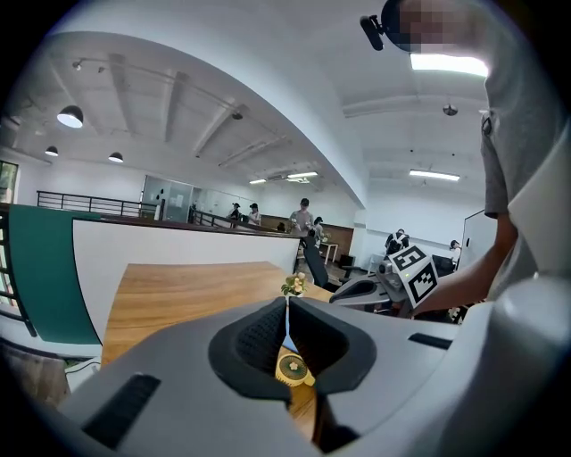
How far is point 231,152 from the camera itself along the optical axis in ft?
15.325

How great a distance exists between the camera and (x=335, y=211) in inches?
194.60

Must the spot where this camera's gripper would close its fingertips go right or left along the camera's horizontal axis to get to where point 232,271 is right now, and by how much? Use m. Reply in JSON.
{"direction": "left", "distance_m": 0.341}

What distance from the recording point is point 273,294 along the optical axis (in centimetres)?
63.8

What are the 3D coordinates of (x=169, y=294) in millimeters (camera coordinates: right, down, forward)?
(-461, 261, 413)

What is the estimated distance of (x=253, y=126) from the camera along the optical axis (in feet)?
10.130

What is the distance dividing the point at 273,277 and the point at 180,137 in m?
6.153

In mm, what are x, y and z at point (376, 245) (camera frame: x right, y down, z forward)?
(2960, 505, 3828)

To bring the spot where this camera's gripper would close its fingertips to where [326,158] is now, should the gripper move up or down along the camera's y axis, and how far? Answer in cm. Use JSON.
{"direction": "up", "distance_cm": 108.5}

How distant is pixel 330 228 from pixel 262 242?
4.374m

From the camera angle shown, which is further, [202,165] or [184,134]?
[202,165]

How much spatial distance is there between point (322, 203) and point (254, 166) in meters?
3.333

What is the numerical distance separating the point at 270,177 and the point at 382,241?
15.692ft

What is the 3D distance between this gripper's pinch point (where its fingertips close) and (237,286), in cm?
63.4

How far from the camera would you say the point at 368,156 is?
122.35 inches

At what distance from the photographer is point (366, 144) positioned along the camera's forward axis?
277.0cm

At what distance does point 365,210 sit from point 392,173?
1.456 metres

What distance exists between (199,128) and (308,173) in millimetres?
3911

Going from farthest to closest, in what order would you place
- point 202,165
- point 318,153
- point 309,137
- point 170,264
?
point 202,165 → point 318,153 → point 309,137 → point 170,264

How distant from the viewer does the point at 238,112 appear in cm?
189.2

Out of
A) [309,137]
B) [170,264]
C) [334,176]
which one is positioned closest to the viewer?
[170,264]

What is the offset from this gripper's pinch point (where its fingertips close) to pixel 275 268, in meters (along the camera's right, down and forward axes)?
(-0.086, 0.265, 0.963)

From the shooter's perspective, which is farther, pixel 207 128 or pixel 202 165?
pixel 202 165

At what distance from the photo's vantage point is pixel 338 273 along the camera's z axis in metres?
3.722

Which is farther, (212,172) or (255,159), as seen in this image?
(212,172)

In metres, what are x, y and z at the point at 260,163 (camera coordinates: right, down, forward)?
(-1.026, -2.723, 5.211)

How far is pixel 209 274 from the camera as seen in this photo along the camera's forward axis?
68.9 centimetres
